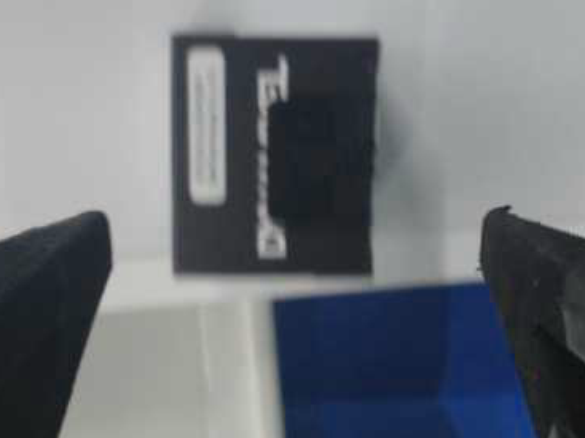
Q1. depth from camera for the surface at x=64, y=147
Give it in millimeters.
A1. About 288 mm from the camera.

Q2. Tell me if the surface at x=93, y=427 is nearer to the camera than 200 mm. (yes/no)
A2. No.

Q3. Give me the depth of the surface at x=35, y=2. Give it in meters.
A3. 0.280 m from the camera.

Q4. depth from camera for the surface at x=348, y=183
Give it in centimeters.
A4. Somewhere near 24.2 cm.

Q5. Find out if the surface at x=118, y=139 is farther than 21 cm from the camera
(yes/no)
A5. Yes.

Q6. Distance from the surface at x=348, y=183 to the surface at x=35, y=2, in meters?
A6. 0.104 m or so.

